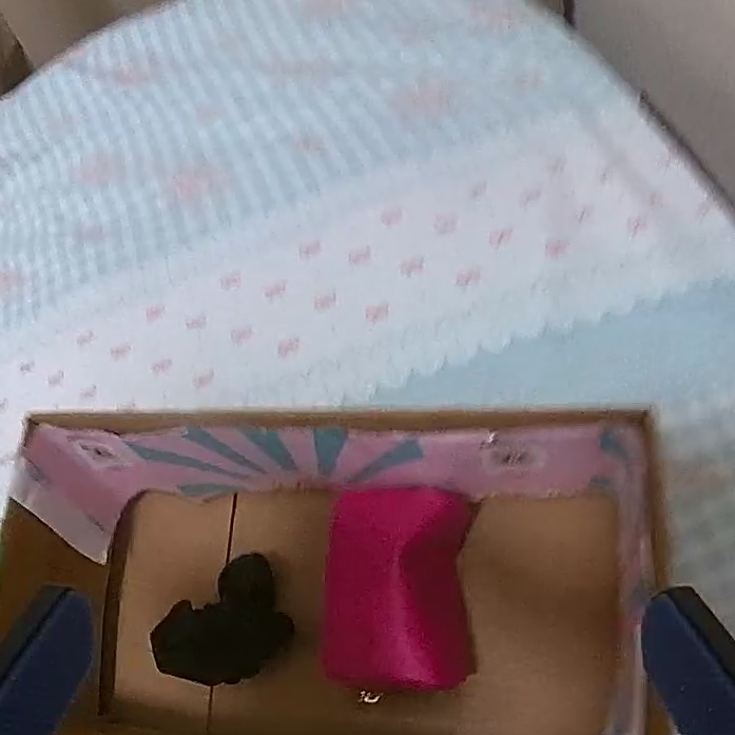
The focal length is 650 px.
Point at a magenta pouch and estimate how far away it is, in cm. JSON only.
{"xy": [394, 618], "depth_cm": 28.7}
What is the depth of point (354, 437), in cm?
29.0
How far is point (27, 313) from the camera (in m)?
0.502
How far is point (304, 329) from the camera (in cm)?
42.3
